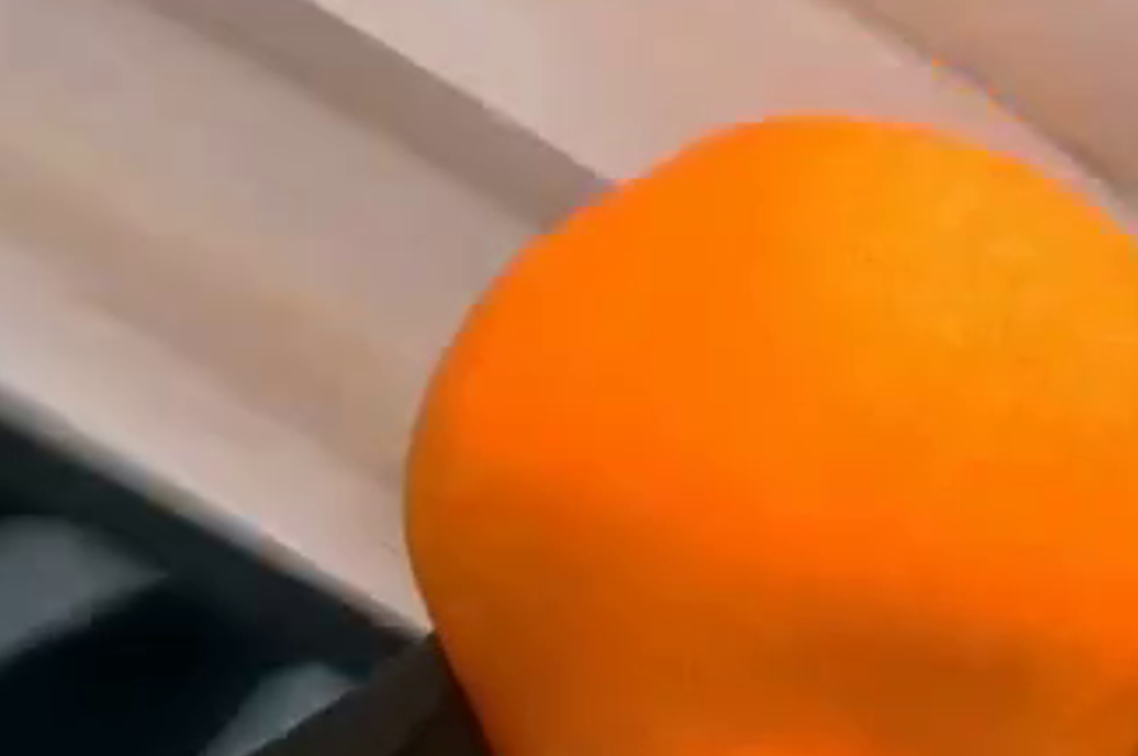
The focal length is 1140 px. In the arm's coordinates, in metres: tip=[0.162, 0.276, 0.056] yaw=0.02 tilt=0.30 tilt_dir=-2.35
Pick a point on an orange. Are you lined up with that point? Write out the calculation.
Orange: at (831, 509)
Where the gripper would land: (840, 663)
Offset right in the picture ≈ 0.000 m
Offset up in the picture ≈ 0.028 m
Picture right, in the arm's axes = (cos(yaw), sin(yaw)) = (cos(0.02), sin(0.02)) = (1.000, 0.020)
Picture up, in the arm's axes = (-sin(yaw), cos(yaw)) = (-0.020, 1.000)
Move = offset right · picture right + offset up · picture up = 0.000 · (1.000, 0.020) + 0.028 · (-0.020, 1.000) = (-0.001, 0.028) m
Target = tip + move = (0.162, 0.276) + (-0.001, 0.028) = (0.161, 0.304) m
Length of the move = √((-0.001)² + 0.028²) = 0.028 m
Lined up (within 0.02 m)? 0.028 ≥ 0.02, so no
